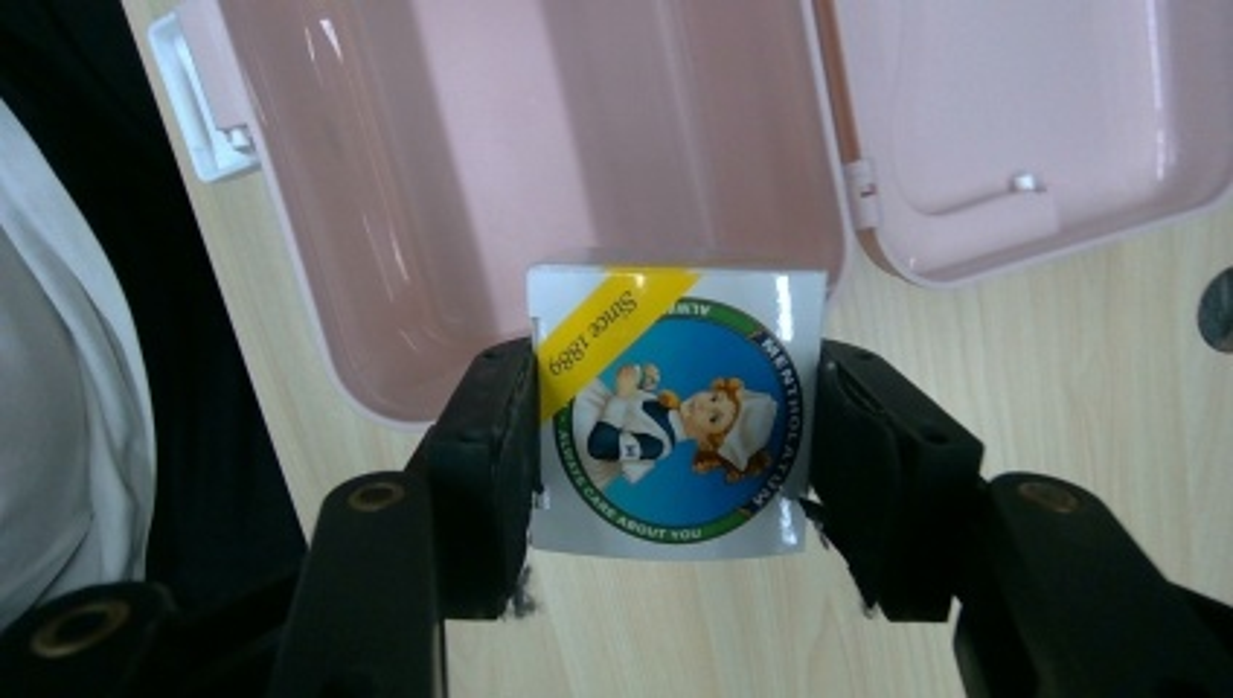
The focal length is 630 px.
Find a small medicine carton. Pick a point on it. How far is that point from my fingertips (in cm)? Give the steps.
Where the fingertips would meet: at (665, 385), depth: about 11.2 cm
Small medicine carton: at (679, 347), depth: about 9.2 cm
Forward = object depth - fingertip depth = 9.2 - 11.2 = -2.0 cm
Right of the fingertips: about 0.0 cm
Down from the fingertips: about -0.7 cm
Total distance = sqrt(forward^2 + right^2 + down^2) = sqrt((-2.0)^2 + 0.0^2 + (-0.7)^2) = 2.1 cm
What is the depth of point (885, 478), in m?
0.074
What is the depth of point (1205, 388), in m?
0.347
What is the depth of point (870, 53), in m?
0.290
